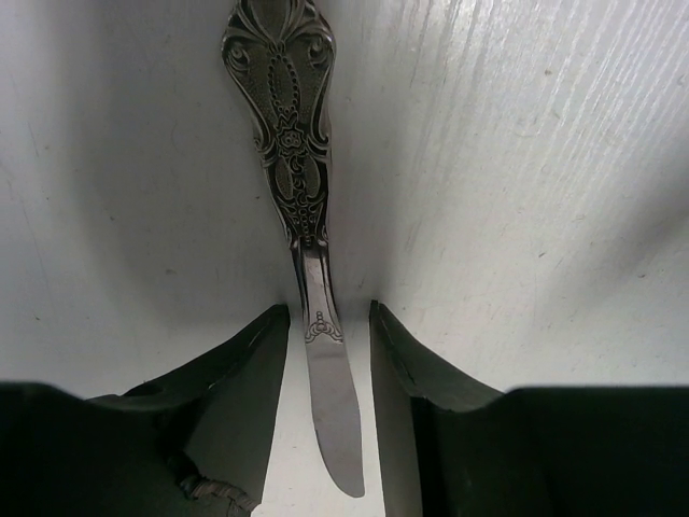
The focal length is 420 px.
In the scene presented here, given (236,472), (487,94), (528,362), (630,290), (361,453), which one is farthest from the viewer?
(361,453)

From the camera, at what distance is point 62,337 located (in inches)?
6.04

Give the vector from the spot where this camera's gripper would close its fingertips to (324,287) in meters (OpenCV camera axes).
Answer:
(0.000, -0.009, -0.012)

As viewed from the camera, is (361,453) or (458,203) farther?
(361,453)

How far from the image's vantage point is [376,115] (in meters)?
0.11

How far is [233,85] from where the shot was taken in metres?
0.10

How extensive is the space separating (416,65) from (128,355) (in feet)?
0.47

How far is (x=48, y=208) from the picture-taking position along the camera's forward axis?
0.12 m

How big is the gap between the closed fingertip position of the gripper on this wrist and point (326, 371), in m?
0.03

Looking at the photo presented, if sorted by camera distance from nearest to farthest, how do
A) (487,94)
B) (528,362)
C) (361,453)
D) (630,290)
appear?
(487,94) → (630,290) → (528,362) → (361,453)

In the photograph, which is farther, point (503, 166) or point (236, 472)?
point (503, 166)

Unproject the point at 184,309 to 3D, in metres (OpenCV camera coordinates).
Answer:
(-0.056, 0.016, 0.146)

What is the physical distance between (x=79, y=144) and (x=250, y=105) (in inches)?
1.89

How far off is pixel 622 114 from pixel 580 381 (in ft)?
0.37

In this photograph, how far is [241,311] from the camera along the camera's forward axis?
0.482 ft

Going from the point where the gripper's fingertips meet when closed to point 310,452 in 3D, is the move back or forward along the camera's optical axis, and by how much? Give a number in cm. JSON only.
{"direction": "forward", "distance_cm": 5.5}

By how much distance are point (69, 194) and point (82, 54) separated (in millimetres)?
40

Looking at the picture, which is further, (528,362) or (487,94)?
(528,362)

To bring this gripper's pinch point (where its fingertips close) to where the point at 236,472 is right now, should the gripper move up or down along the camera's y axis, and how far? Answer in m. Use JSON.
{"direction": "down", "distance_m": 0.025}

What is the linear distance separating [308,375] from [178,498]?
0.11 metres

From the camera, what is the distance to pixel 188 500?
6.6 centimetres

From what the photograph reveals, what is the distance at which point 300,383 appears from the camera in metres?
0.17

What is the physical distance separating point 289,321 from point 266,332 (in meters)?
0.04

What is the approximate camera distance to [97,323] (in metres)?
0.15

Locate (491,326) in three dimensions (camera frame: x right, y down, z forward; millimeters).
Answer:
(54, 23, 154)

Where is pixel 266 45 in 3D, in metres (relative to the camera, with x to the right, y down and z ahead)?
(-0.018, -0.049, 0.095)

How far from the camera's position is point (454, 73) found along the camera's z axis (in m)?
0.10
